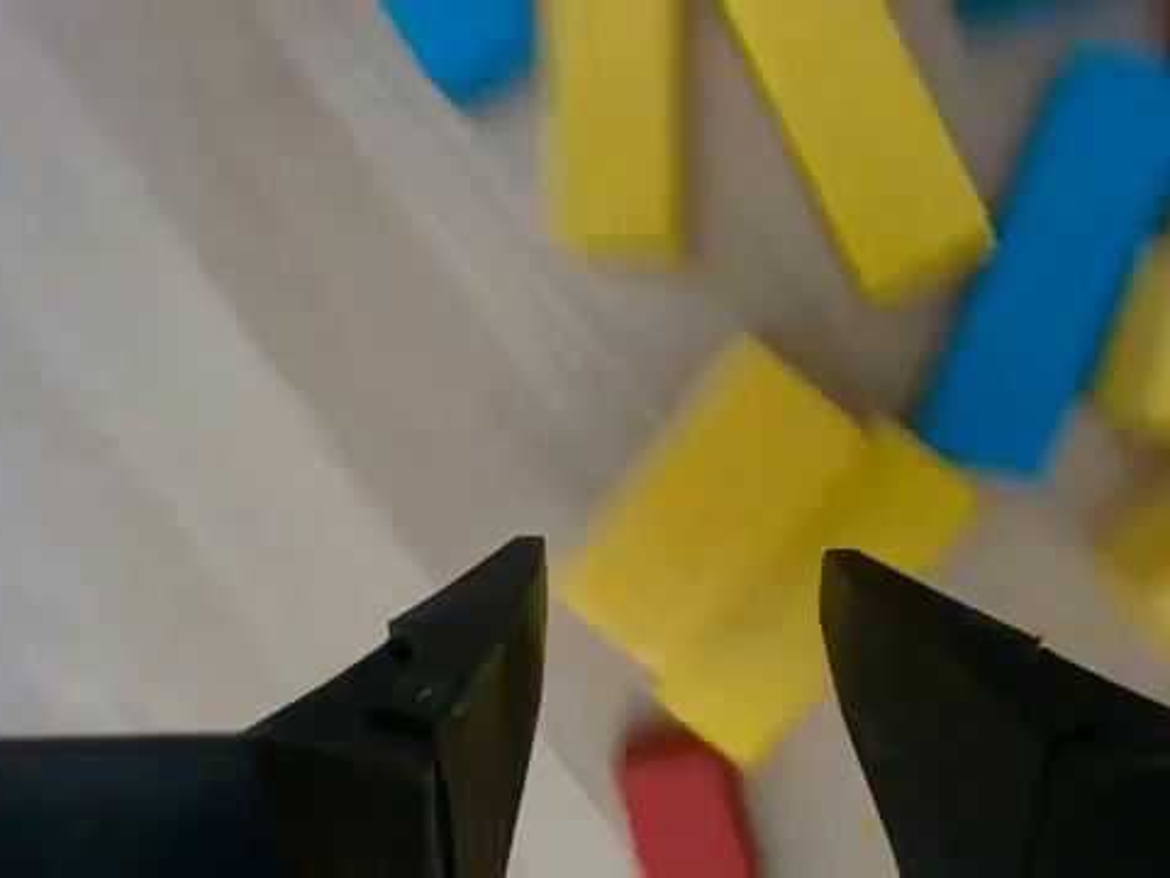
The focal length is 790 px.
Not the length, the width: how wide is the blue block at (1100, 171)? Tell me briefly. I'd put it at 2.4 cm.
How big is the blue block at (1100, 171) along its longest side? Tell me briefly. Maybe 7.6 cm.
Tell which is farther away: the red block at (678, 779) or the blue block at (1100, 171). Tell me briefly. The red block is further away.
